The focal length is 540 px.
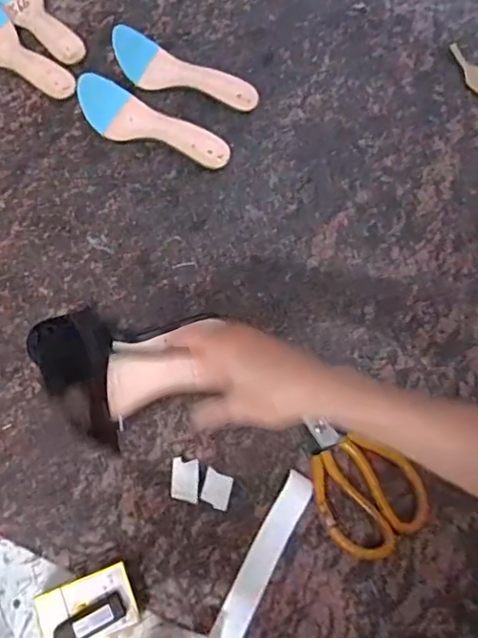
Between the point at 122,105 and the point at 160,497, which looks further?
the point at 122,105

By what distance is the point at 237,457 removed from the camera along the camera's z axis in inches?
23.23

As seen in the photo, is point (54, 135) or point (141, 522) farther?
point (54, 135)

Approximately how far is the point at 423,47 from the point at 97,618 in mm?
862

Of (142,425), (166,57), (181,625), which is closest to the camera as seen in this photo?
(181,625)

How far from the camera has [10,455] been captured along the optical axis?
558mm

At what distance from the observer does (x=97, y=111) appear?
68.8cm

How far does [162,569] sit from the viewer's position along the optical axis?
1.783 ft

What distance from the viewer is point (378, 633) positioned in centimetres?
55.4

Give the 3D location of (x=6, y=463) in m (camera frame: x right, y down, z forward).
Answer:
(-0.251, 0.154, 0.555)

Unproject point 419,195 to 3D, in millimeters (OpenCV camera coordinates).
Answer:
(230, -165, 741)

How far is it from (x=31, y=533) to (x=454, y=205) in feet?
2.11

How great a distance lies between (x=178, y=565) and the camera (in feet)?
1.80

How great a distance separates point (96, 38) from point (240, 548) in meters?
0.73

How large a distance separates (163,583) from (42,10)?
32.18 inches

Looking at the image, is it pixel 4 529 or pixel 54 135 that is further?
pixel 54 135

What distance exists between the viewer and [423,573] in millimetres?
583

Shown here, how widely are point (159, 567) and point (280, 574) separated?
0.394 feet

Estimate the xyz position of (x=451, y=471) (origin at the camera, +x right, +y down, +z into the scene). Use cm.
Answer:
(14.9, 10.8, 42.6)

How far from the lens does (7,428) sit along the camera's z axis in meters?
0.57

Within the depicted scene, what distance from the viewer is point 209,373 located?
475mm

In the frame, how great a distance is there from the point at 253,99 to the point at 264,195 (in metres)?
0.16

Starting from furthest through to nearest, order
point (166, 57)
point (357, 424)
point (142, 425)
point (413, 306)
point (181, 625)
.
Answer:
point (166, 57) > point (413, 306) > point (142, 425) > point (181, 625) > point (357, 424)
